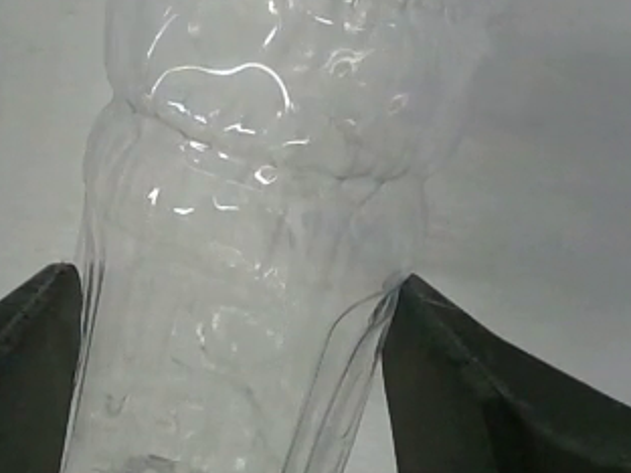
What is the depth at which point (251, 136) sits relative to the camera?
187mm

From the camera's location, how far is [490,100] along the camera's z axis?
0.246m

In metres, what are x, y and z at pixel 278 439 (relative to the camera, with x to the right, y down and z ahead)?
(-0.009, 0.045, 0.179)

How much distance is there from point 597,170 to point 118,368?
154 mm

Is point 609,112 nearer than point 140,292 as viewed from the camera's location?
No

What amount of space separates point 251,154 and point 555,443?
0.125m

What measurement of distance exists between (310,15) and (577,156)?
99 mm

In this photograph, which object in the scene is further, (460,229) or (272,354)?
(460,229)

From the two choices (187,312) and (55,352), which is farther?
(187,312)

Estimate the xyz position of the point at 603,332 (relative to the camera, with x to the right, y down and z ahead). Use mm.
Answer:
(90, 30, 259)

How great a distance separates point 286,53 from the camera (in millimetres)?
193

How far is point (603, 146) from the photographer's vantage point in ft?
0.798

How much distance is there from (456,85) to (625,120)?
0.164 ft

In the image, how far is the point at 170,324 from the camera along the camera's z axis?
0.178m

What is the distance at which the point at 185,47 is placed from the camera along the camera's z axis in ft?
0.625

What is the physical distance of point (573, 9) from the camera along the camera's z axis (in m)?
0.234

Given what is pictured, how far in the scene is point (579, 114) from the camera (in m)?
0.242
